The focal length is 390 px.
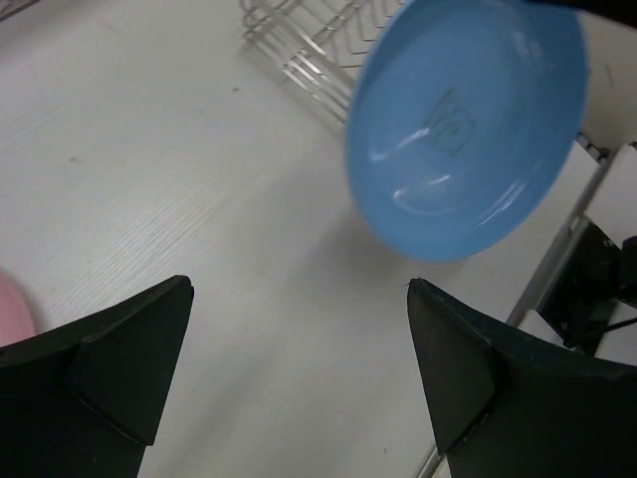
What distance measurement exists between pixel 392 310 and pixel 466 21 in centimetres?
33.2

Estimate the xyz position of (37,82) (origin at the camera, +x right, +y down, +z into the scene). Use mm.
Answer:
(-301, -177, 425)

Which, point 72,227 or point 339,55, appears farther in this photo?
point 339,55

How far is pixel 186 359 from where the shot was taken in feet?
1.352

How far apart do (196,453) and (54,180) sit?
12.64 inches

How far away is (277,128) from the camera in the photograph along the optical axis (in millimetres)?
500

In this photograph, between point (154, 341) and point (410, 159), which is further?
point (410, 159)

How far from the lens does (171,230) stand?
1.427 feet

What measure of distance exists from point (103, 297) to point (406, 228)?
313mm

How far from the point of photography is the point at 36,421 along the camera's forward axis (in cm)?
6.9

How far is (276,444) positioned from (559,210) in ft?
1.800

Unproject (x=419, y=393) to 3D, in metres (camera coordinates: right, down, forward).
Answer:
(0.135, 0.187, 0.483)

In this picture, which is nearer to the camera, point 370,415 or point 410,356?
point 370,415

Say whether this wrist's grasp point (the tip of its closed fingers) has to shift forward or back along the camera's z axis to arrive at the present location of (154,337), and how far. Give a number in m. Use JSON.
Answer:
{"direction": "back", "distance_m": 0.032}

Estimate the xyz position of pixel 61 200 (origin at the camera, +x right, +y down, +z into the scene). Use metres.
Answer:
(-0.263, -0.044, 0.407)

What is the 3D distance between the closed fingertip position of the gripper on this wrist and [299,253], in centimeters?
32.4

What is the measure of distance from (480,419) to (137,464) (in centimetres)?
9.2

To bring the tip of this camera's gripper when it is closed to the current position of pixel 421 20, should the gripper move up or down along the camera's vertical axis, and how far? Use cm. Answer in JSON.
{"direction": "up", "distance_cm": 15.7}

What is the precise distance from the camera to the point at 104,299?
400mm

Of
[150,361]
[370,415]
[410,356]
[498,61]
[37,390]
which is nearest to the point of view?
[37,390]

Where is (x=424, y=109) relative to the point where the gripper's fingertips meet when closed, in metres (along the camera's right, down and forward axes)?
(0.085, -0.111, 0.125)

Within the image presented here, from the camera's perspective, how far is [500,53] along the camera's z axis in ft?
0.907

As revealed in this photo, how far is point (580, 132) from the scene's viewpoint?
0.734 meters

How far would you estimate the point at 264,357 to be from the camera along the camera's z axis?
436 millimetres

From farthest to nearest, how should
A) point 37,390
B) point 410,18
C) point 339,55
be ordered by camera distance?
point 339,55 > point 410,18 > point 37,390

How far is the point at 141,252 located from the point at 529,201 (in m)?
0.377

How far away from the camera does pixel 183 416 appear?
1.311 feet
